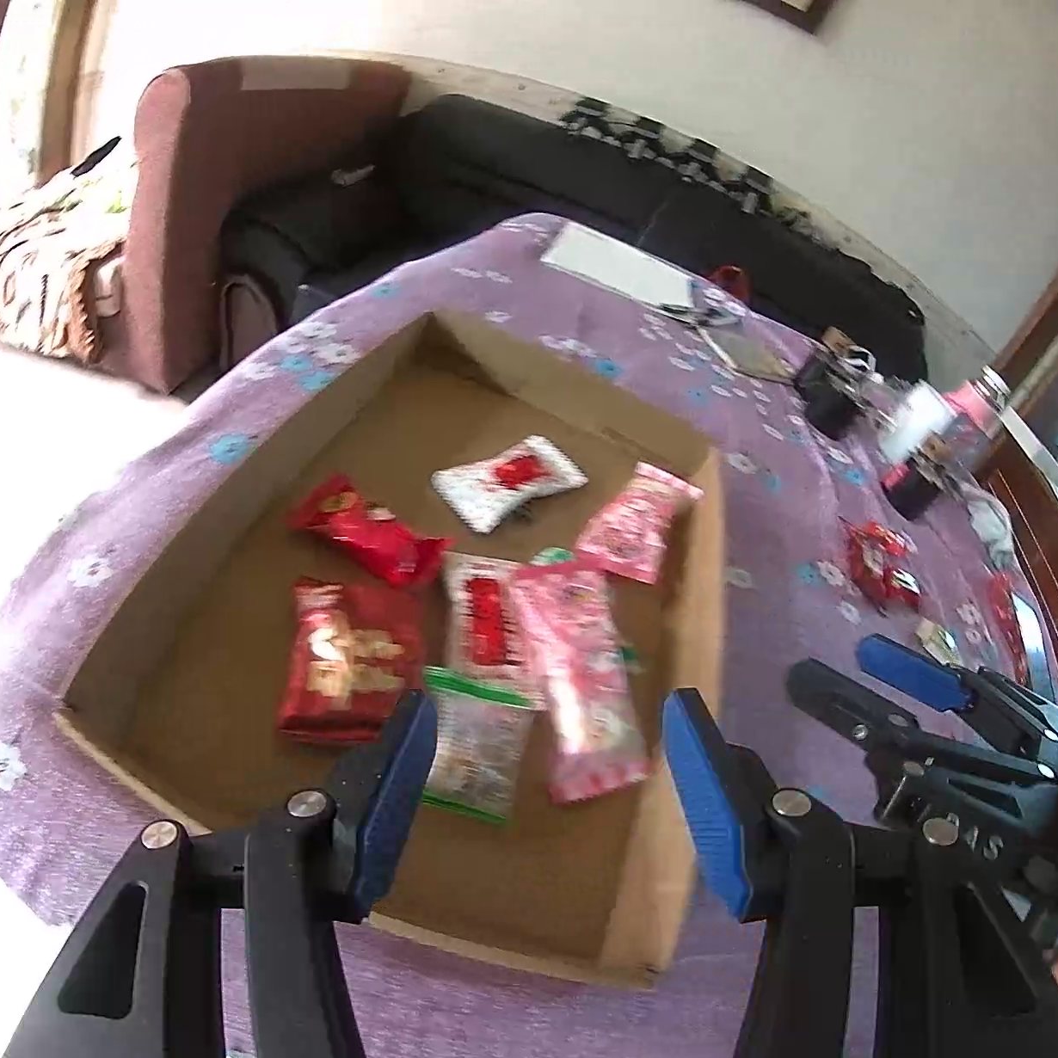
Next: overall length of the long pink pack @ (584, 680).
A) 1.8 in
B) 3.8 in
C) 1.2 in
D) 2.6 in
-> B
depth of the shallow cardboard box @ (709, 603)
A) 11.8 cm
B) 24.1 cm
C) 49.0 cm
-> B
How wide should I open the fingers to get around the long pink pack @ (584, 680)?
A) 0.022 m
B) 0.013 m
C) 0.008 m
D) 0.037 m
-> D
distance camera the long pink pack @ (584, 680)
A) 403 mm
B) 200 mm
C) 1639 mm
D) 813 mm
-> B
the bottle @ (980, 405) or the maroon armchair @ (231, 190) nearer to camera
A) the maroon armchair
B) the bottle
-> B
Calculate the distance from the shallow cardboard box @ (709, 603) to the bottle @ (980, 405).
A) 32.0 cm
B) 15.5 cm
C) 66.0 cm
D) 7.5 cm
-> C
